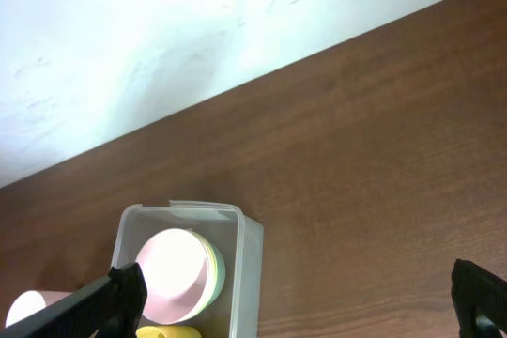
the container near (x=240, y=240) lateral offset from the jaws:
6.3 cm left.
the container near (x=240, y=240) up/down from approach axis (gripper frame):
16.6 cm down.
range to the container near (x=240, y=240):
37.4 cm.
